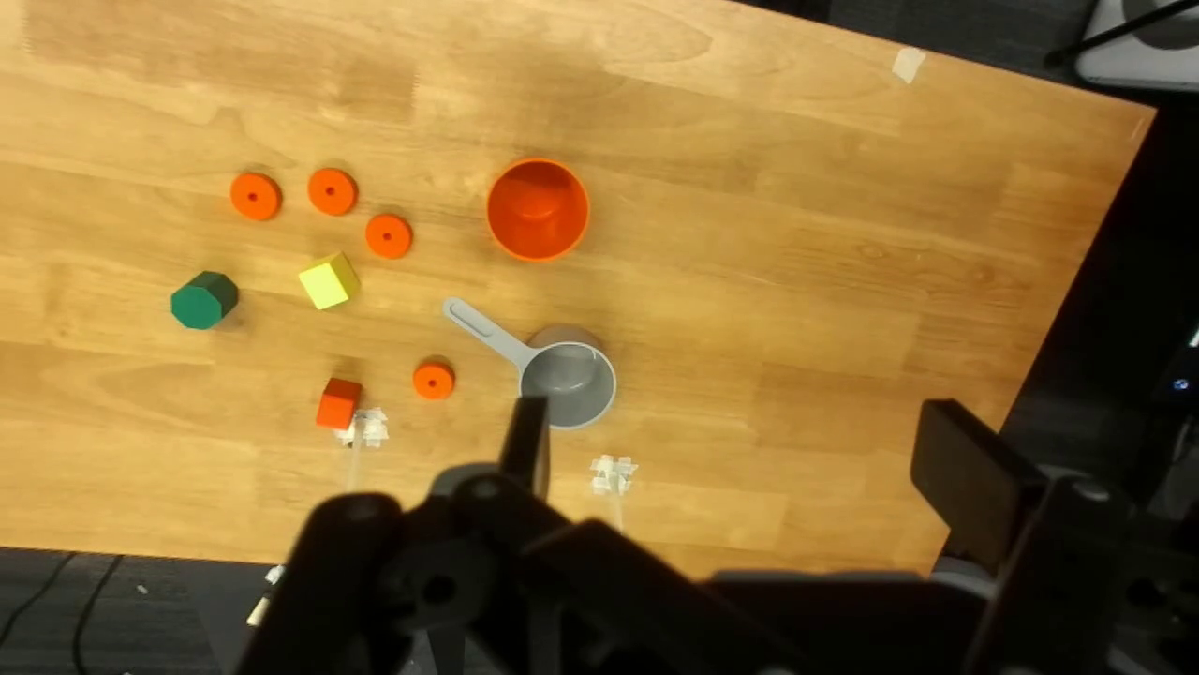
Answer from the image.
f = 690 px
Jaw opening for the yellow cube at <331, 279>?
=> 4.0 cm
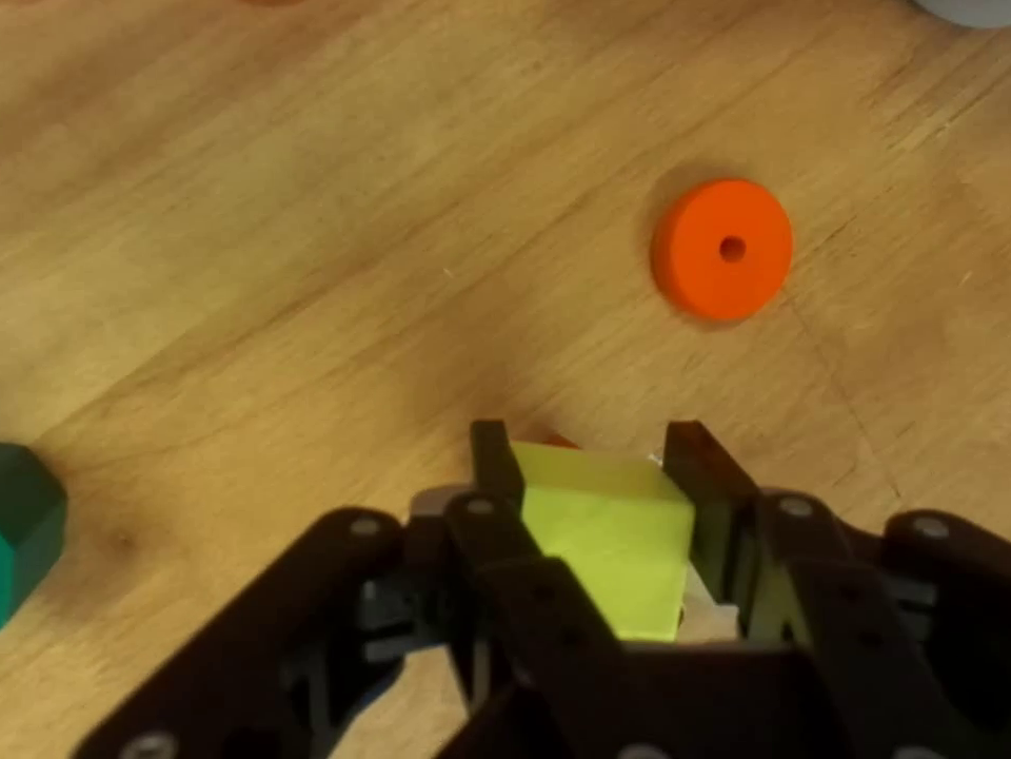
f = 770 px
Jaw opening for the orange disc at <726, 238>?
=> 3.7 cm
